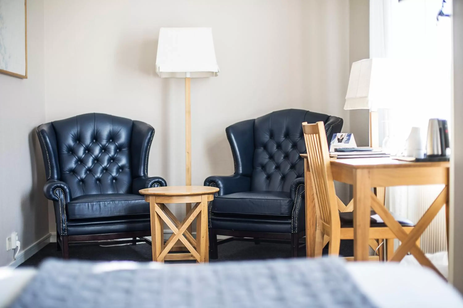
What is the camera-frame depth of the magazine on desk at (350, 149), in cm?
261.1
